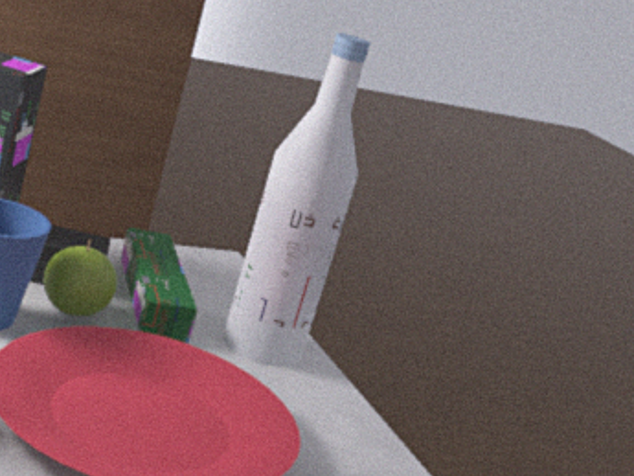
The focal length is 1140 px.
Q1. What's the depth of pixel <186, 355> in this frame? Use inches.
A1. It's about 38.4 inches away.

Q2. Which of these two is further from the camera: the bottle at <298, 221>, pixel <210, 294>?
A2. That would be pixel <210, 294>.

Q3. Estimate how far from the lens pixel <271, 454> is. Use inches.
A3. I'd estimate 34.0 inches.

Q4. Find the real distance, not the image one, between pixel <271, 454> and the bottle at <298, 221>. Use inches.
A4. Around 8.8 inches.

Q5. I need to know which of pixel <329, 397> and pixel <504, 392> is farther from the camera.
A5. The more distant is pixel <504, 392>.

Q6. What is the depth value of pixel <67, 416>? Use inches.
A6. Its depth is about 33.4 inches.

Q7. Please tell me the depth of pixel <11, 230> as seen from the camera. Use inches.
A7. Around 38.7 inches.

